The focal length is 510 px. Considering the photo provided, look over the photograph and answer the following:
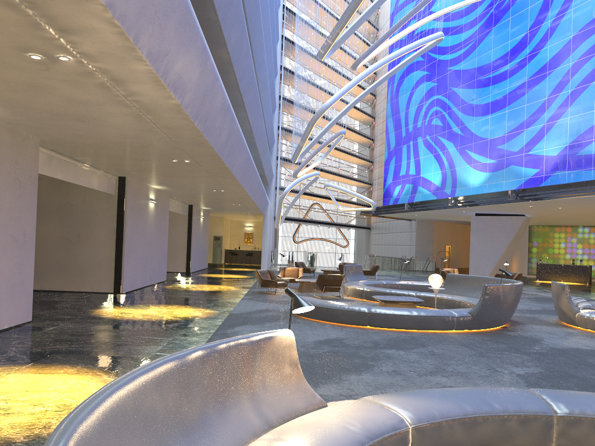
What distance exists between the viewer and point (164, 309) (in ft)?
39.9

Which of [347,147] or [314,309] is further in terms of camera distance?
[347,147]

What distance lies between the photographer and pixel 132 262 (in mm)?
15846

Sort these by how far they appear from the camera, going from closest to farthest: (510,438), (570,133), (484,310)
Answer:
1. (510,438)
2. (484,310)
3. (570,133)

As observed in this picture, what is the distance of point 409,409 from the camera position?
397cm

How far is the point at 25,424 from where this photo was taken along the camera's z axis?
4.45m

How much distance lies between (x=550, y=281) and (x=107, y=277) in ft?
86.8

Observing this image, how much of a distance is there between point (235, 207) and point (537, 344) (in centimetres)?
1952

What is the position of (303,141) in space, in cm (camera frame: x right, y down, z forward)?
(30, -486, 2537)

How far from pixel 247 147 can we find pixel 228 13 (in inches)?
158

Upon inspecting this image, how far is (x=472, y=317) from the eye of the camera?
10407 millimetres

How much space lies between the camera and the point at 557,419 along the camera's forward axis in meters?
4.20

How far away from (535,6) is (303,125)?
13620mm

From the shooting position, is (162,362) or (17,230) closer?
(162,362)

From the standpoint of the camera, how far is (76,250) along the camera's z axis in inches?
593

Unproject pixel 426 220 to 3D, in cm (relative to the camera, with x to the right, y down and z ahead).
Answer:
(1151, -175, 4586)

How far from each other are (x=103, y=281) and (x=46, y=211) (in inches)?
104

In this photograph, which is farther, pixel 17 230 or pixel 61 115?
pixel 17 230

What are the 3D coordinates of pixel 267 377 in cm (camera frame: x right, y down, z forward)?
(-21, 97, 367)

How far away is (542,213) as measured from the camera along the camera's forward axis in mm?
30416

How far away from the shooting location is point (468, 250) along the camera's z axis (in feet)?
168

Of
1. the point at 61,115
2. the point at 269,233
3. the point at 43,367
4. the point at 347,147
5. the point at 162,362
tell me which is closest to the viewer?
the point at 162,362

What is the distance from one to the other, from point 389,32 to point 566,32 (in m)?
9.86
